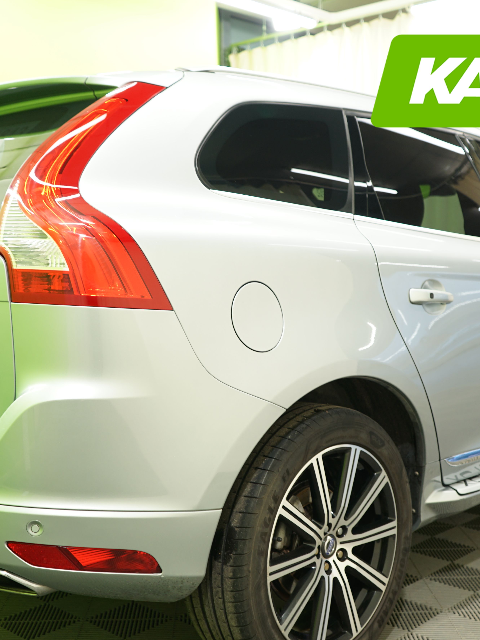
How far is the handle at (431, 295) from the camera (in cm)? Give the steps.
Edge pixels: (408, 296), (453, 297)
Physical size ≈ 12.9 cm
Size in pixels = √((453 − 408)² + (297 − 296)²) = 45 px
Focal length ≈ 840 px
Depth = focal length × physical size / size in pixels = 840 × 12.9 / 45 = 240.8 cm
